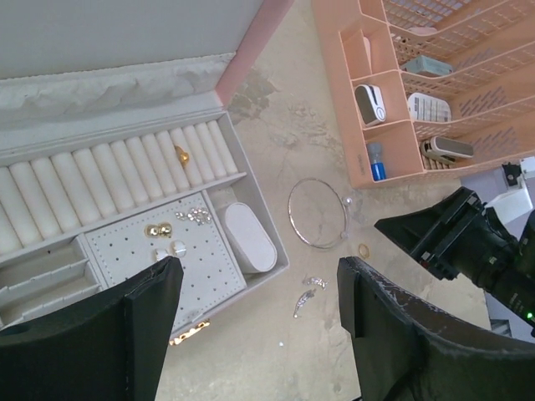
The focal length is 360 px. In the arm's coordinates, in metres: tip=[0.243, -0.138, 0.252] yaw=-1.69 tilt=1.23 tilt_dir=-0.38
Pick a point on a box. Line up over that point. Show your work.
Box: at (33, 98)
Spot straight below the gripper: (122, 296)
Offset right in the picture ≈ -0.096 m
Offset up in the picture ≈ 0.110 m
Picture right, in the arm's axes = (cos(yaw), sin(yaw)) = (cos(-1.69), sin(-1.69)) = (-0.119, -0.993)
Picture up, in the arm's axes = (-sin(yaw), cos(yaw)) = (0.993, -0.119)
Move = offset right * picture right + offset up * picture up = -0.096 * (-0.119, -0.993) + 0.110 * (0.993, -0.119) = (0.121, 0.082) m
Target = tip + move = (0.243, -0.138) + (0.121, 0.082) = (0.364, -0.056) m
Length of the move = sqrt(0.121^2 + 0.082^2) = 0.146 m
Lined up before the move (within 0.02 m)? 0.146 >= 0.02, so no
